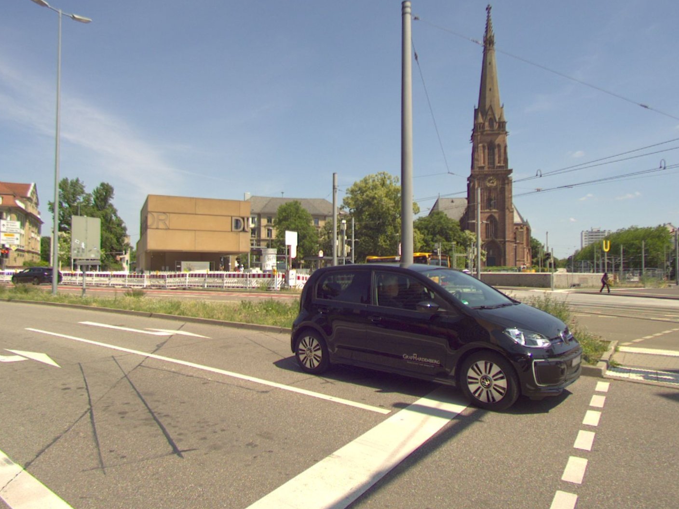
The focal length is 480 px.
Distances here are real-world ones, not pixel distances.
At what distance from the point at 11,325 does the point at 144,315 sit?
3.26 m

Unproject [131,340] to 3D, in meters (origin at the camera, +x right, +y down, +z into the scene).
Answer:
(-4.22, 1.69, 9.53)

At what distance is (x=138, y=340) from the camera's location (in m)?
9.64

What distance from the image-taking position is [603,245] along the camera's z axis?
155 ft

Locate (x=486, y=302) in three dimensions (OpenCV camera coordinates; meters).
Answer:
(1.85, 0.59, 6.20)

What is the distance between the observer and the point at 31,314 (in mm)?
14925

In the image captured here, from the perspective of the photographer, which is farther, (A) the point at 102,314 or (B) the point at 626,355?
(A) the point at 102,314

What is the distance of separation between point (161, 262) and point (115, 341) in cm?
3724

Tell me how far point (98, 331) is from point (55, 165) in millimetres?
12345

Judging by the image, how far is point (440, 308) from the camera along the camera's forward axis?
535cm

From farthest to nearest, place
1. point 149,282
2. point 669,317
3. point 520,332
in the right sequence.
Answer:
point 149,282 → point 669,317 → point 520,332

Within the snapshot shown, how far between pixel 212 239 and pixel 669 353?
126ft

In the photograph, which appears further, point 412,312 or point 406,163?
point 406,163

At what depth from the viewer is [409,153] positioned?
35.0 ft

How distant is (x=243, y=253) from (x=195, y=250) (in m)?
4.39

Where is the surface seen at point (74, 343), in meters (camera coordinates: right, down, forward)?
(-5.18, 1.68, 9.09)

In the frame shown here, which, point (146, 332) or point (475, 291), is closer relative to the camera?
point (475, 291)

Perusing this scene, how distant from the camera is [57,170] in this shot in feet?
64.8

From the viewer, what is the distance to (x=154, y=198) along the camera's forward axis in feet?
134

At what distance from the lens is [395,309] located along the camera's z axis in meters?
6.41

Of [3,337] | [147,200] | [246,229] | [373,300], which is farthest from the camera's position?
[246,229]

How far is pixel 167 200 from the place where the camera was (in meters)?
41.4

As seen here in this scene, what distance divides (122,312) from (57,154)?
9.56 m
